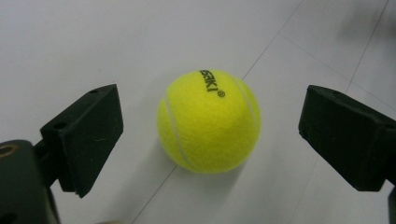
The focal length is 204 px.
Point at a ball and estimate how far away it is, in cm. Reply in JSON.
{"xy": [208, 122], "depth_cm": 10.0}
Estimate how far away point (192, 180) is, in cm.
14.7
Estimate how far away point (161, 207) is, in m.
0.136
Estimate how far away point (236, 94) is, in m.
0.107
